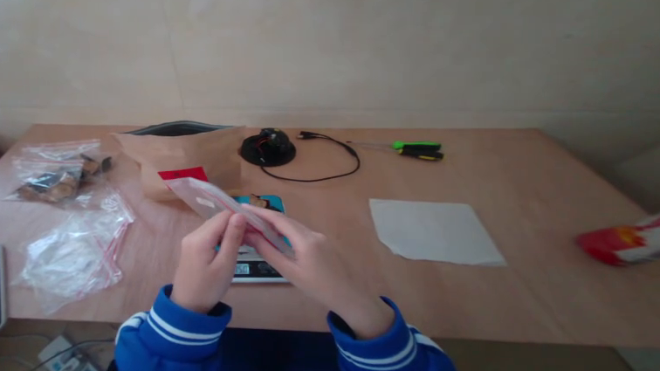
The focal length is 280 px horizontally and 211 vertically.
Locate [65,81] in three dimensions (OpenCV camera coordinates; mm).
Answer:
(-509, -277, 398)

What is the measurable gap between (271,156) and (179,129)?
27.7cm

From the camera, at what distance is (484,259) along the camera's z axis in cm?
54.7

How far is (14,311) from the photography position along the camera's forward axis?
27.2 centimetres

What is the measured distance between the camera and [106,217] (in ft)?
1.273

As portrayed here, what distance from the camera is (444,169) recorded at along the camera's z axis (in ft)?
2.228

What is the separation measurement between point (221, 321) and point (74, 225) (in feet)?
1.118

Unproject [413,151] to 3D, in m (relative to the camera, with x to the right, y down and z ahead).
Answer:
(0.165, -0.098, 0.692)

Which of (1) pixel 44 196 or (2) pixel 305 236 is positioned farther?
(1) pixel 44 196

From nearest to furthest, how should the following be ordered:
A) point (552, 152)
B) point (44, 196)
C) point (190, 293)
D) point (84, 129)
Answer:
1. point (190, 293)
2. point (44, 196)
3. point (84, 129)
4. point (552, 152)

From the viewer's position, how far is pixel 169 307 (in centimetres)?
22.5

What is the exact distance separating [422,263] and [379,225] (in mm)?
87

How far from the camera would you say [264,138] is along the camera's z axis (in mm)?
584

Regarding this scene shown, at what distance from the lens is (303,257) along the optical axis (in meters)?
0.260

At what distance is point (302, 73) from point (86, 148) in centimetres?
46.5

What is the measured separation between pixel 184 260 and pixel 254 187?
304 mm

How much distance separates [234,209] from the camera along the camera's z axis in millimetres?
248

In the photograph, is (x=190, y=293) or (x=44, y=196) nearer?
(x=190, y=293)

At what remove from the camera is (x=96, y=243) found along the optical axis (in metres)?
0.360

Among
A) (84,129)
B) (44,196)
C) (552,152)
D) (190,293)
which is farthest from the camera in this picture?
(552,152)

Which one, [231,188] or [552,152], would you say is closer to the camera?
[231,188]

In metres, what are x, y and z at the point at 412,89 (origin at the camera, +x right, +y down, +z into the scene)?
(0.158, -0.261, 0.640)

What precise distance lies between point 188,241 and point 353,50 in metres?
0.514
